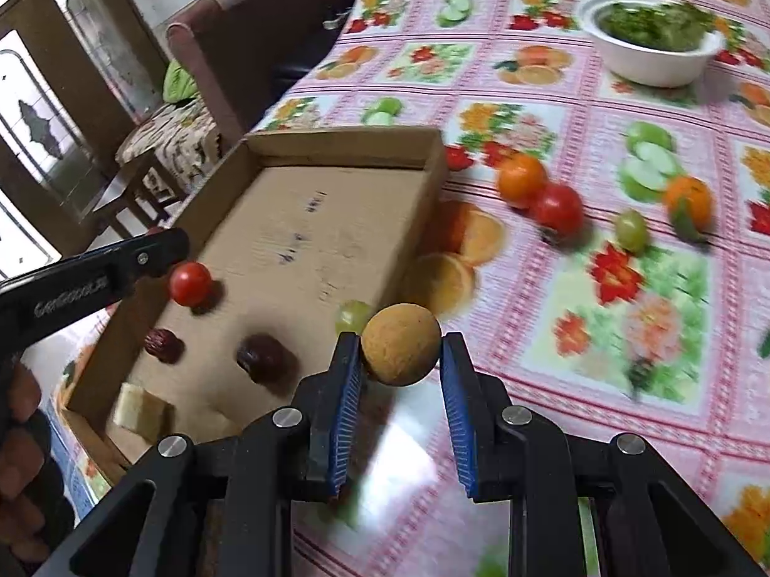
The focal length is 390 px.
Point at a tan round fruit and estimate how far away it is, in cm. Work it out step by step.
Position in the image: (399, 340)
Edges: (392, 305), (412, 383)
Size in pixels = √((412 − 392)² + (383 − 305)²) = 81 px
Actual size ≈ 2.5 cm
Distance = focal length × actual size ÷ size in pixels = 390 × 2.5 ÷ 81 = 12.0 cm
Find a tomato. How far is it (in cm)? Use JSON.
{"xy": [190, 284], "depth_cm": 24.6}
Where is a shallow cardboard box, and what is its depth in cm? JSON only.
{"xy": [305, 222], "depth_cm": 28.7}
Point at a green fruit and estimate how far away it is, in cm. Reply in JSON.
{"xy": [629, 224], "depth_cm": 18.9}
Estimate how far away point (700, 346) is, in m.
0.147
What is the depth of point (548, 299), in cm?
19.6
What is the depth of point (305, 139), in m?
0.316
